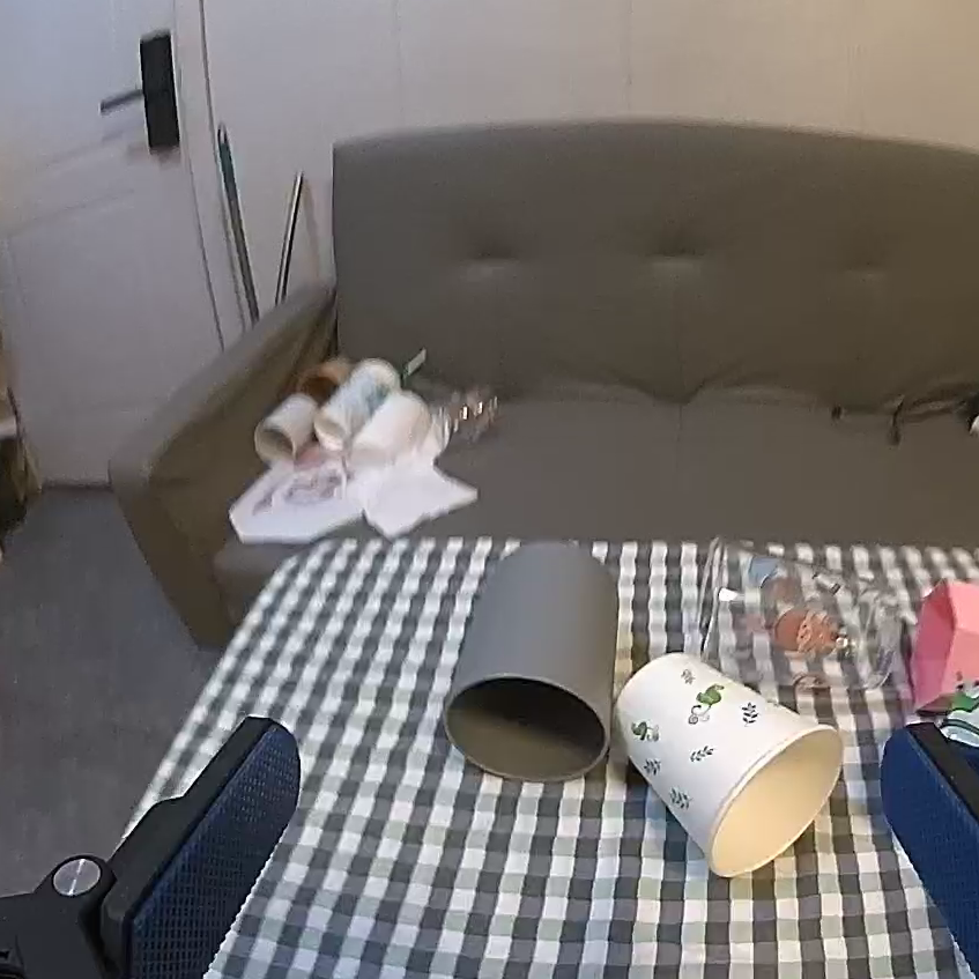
If the robot finishes with the grey cup seen at <534, 674> and moves on to the white paper cup seen at <733, 763>, is its sideways motion in the image to the left or right? Answer: right
If the image were flipped horizontally, which would be further left, the white paper cup seen at <733, 763> or the grey cup seen at <534, 674>? Answer: the white paper cup
